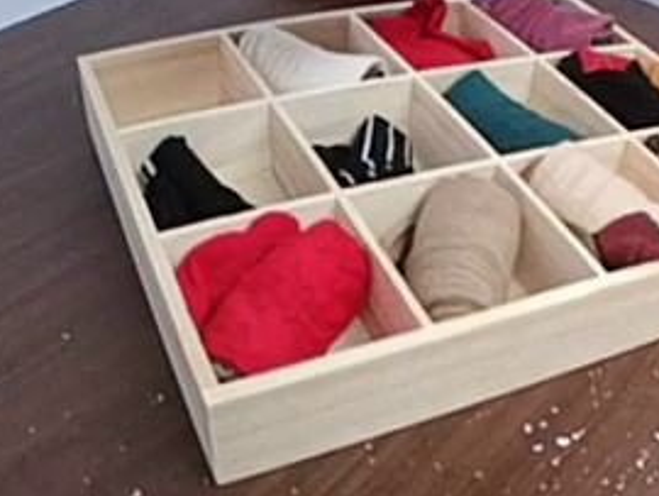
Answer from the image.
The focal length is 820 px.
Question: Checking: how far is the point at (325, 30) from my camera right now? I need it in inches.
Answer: 19.7 inches

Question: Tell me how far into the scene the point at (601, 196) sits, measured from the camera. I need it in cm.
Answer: 36.1 centimeters

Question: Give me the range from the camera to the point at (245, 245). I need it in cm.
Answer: 33.8 centimeters

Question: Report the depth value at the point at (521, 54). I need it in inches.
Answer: 18.9 inches

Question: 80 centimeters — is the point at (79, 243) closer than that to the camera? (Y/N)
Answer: Y

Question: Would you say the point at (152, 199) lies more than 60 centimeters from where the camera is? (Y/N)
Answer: N

